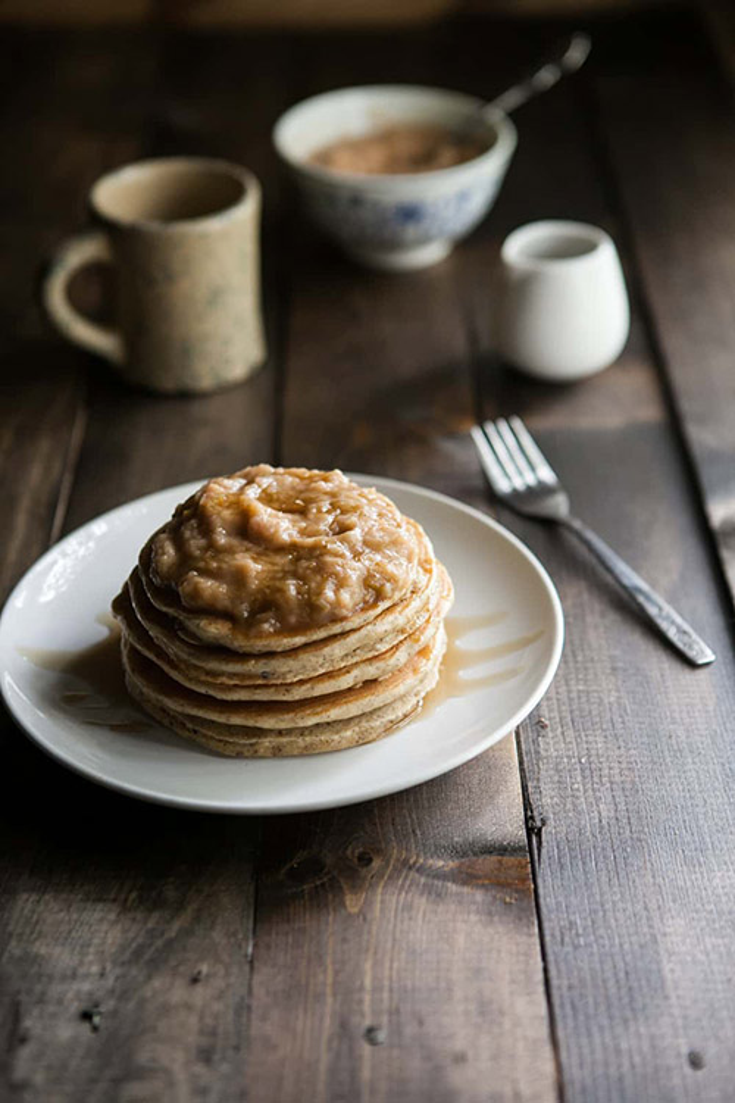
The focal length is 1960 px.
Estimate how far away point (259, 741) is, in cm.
69.0
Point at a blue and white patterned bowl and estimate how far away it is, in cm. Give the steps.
Pixel: (403, 196)
Edge pixels: (277, 149), (497, 187)
Size in the image = √((497 − 277)² + (187 − 149)²) = 223 px
Real size ≈ 11.4 cm
Depth = focal length × real size / size in the image = 1960 × 11.4 / 223 = 100.2 cm
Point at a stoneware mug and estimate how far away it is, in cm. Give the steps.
Pixel: (169, 272)
Edge pixels: (169, 390), (172, 158)
Size in the image = √((172 − 169)² + (390 − 158)²) = 232 px
Real size ≈ 11.0 cm
Depth = focal length × real size / size in the image = 1960 × 11.0 / 232 = 92.9 cm
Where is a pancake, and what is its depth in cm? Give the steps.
Pixel: (284, 615)
Edge pixels: (122, 636), (452, 594)
Size in the image = √((452 − 122)² + (636 − 594)²) = 333 px
Real size ≈ 11.7 cm
Depth = focal length × real size / size in the image = 1960 × 11.7 / 333 = 68.9 cm
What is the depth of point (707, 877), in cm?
68.6
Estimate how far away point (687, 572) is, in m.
0.81
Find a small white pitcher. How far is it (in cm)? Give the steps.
Pixel: (560, 300)
Edge pixels: (554, 219), (566, 381)
Size in the image = √((566 − 554)² + (381 − 219)²) = 162 px
Real size ≈ 7.6 cm
Depth = focal length × real size / size in the image = 1960 × 7.6 / 162 = 92.0 cm
